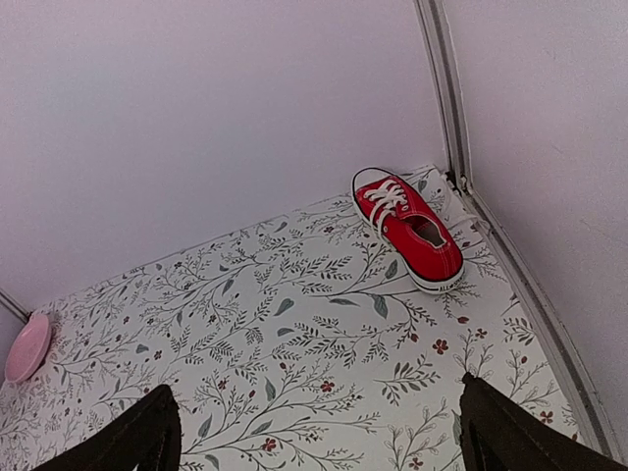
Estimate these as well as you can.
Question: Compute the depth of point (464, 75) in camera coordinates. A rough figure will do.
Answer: 0.38 m

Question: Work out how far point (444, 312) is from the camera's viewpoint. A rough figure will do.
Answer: 0.35 m

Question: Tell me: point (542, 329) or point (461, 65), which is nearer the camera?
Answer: point (542, 329)

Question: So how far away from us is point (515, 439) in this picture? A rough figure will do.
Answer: 0.06 m

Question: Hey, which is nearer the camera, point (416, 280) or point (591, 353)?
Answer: point (591, 353)

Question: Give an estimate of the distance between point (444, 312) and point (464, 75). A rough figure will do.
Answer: 0.31 m

